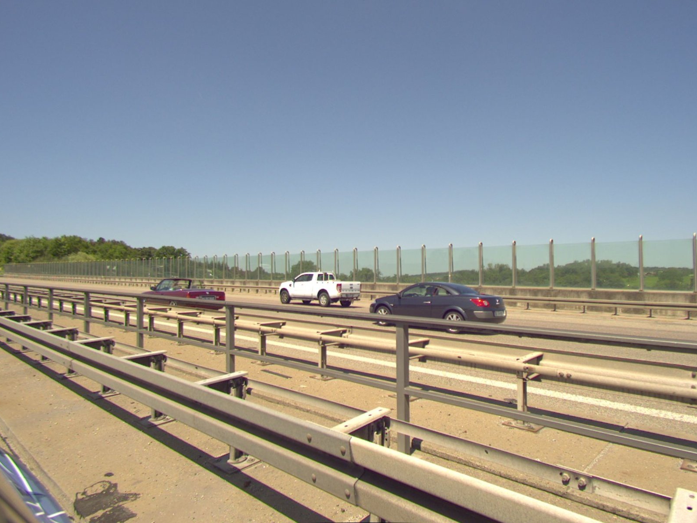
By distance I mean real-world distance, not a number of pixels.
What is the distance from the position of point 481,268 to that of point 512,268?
6.29 ft

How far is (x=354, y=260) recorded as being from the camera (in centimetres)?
3195

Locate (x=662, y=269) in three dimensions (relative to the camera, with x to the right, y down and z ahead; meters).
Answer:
(14.02, 0.34, 18.85)

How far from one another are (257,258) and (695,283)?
31.9 metres

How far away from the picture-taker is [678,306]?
17.3 m

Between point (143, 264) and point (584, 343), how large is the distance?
58094mm

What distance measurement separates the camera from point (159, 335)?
970 centimetres

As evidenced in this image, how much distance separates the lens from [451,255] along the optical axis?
1034 inches

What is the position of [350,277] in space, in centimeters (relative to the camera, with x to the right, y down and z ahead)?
(8, 81, 2271)

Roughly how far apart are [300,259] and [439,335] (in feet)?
83.3

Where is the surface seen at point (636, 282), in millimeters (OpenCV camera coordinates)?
(13196, 917, 19437)

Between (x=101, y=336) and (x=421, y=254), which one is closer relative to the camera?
(x=101, y=336)

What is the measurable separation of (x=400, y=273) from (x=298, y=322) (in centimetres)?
1604

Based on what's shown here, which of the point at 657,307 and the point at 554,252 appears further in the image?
the point at 554,252

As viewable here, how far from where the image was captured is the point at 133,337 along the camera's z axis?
9.25 metres

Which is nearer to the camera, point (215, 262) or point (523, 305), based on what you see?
point (523, 305)

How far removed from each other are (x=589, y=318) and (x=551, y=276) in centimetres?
1233

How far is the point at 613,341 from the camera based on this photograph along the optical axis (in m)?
10.8

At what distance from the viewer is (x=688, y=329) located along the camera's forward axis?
46.8 ft

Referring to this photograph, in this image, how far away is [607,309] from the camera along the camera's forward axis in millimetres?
20052

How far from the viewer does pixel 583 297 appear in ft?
68.4

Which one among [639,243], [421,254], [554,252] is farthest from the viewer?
[421,254]

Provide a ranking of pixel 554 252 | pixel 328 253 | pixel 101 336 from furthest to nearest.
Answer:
1. pixel 328 253
2. pixel 554 252
3. pixel 101 336
